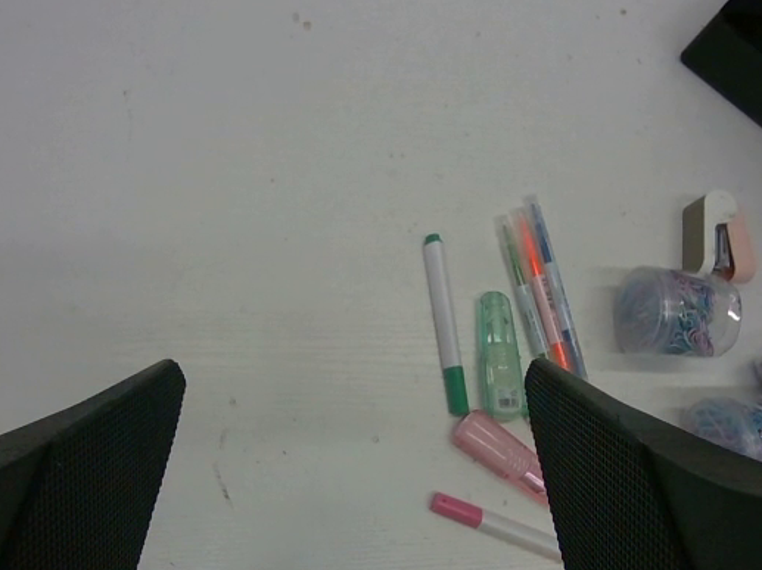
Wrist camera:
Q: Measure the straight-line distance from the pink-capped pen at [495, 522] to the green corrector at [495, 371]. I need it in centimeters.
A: 9.2 cm
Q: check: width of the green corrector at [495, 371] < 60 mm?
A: yes
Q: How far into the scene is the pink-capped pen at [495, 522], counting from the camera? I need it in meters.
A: 0.349 m
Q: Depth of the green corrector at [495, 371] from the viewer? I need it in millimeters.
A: 369 mm
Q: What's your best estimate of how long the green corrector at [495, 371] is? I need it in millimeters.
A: 86 mm
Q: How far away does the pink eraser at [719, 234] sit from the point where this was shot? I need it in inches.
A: 15.8 in
